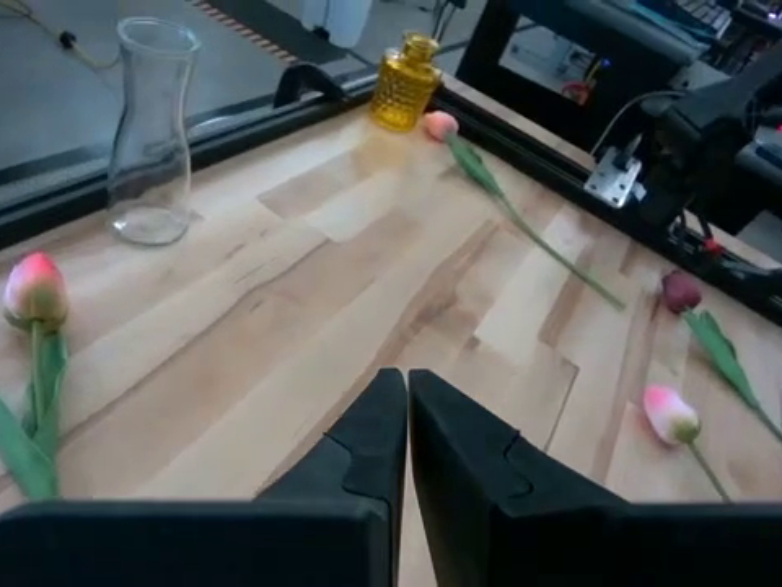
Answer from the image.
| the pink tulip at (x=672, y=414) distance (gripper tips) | 0.366 metres |
